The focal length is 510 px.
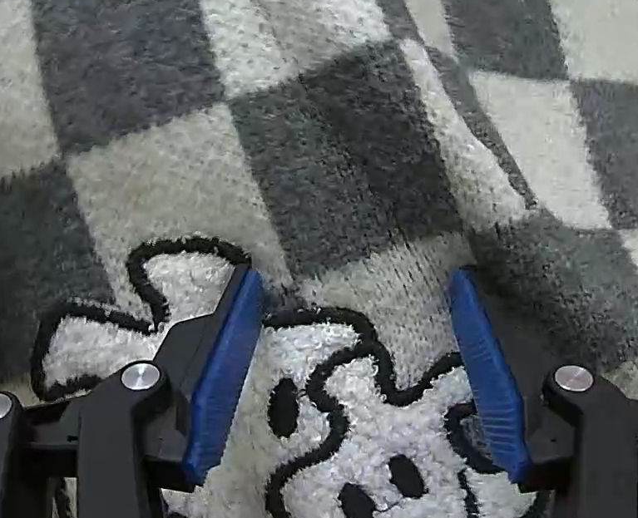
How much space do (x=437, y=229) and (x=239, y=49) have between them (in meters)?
0.060

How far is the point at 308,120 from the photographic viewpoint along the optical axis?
0.108 meters

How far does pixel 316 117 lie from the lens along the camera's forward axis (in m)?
0.109

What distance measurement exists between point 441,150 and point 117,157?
69mm

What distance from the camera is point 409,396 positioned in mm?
108

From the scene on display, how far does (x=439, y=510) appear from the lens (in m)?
0.105

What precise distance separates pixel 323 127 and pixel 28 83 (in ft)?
0.227

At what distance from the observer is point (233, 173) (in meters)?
0.106

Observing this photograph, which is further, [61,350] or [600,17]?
[600,17]

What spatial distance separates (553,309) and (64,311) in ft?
0.341

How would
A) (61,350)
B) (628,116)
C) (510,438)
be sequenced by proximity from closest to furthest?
(510,438) → (61,350) → (628,116)

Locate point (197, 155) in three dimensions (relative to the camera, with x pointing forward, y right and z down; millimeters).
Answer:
(105, -26, -21)

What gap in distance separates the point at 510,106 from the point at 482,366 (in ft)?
0.222

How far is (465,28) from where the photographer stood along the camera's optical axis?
0.391 ft

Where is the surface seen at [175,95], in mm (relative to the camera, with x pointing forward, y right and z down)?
(104, -32, -35)

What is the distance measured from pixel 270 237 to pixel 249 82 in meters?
0.034

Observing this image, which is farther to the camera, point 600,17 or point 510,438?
point 600,17

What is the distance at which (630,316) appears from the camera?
9.8cm

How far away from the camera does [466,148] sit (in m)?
0.104

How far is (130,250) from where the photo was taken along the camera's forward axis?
104 millimetres

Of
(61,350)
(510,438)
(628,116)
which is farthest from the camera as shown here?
(628,116)

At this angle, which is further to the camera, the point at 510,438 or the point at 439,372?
the point at 439,372

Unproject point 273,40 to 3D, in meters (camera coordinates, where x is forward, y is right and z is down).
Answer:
(0.108, -0.011, -0.049)
